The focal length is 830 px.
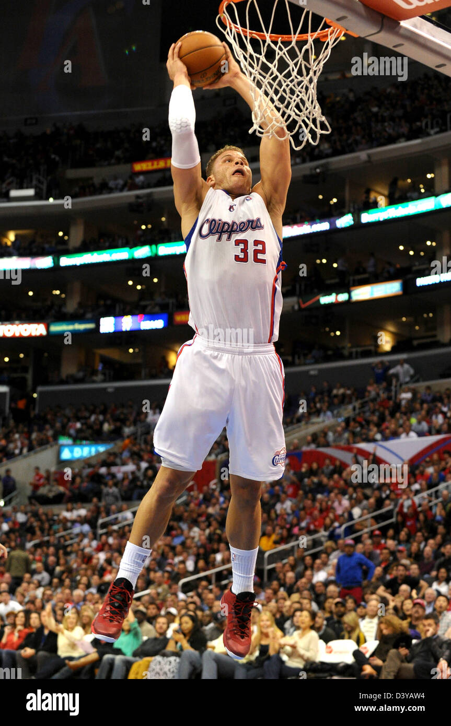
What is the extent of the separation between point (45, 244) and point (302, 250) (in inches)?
429

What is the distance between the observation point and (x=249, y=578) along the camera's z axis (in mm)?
4402

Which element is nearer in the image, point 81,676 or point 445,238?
point 81,676

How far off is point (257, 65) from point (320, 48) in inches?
26.9

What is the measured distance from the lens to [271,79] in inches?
196

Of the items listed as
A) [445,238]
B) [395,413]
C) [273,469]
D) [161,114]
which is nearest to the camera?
[273,469]

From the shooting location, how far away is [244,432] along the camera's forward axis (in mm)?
4191

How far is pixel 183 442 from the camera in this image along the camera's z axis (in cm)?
412

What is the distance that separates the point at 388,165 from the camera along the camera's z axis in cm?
2827

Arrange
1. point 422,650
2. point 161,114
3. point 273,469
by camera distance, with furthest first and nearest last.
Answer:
point 161,114 → point 422,650 → point 273,469

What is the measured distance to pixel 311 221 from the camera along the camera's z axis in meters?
27.4

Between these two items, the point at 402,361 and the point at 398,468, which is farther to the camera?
the point at 402,361

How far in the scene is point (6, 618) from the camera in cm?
1178

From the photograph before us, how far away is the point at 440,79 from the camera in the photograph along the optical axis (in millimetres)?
28000

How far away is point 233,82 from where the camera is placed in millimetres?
4746

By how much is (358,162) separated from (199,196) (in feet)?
79.8

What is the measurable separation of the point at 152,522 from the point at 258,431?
70 centimetres

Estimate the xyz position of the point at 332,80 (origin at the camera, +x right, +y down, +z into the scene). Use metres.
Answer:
(4.10, -10.84, 31.83)

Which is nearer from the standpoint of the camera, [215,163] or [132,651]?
[215,163]

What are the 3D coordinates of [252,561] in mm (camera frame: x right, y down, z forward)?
(141, 1054, 4406)

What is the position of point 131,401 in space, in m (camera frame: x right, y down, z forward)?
(-3.34, 1.38, 29.52)

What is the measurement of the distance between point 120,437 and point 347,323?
31.5 feet

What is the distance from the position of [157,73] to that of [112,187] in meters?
4.91
